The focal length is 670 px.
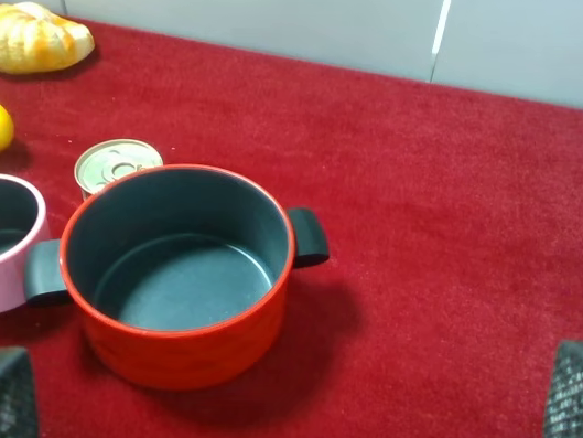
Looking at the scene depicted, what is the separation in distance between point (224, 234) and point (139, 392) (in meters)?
0.134

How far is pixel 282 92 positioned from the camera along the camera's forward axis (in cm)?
64.9

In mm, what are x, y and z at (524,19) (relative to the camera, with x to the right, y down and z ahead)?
(211, -181, 622)

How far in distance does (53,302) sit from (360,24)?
41.3 cm

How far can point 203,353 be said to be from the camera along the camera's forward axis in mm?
385

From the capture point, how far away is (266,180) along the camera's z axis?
1.833 feet

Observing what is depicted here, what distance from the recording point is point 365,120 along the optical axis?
0.625 meters

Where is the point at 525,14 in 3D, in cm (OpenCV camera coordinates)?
(21.1, -18.4, 61.9)

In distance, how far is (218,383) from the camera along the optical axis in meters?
0.420

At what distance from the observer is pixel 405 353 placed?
449 mm

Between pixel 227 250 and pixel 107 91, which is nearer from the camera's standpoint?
pixel 227 250

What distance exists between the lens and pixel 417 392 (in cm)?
43.0

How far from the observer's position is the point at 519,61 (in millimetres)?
651

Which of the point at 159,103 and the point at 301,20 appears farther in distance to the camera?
the point at 301,20

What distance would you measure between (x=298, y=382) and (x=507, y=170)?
0.925 ft

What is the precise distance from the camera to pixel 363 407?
419mm

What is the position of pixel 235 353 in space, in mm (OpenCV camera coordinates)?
(-34, 81, 402)

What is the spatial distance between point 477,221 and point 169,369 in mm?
279

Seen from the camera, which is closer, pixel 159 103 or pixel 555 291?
pixel 555 291

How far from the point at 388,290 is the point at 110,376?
200 millimetres

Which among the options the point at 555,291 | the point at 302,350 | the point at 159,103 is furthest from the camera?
the point at 159,103

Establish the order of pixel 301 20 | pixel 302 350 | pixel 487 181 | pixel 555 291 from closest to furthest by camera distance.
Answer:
pixel 302 350 < pixel 555 291 < pixel 487 181 < pixel 301 20

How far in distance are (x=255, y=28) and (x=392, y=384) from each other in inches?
16.17
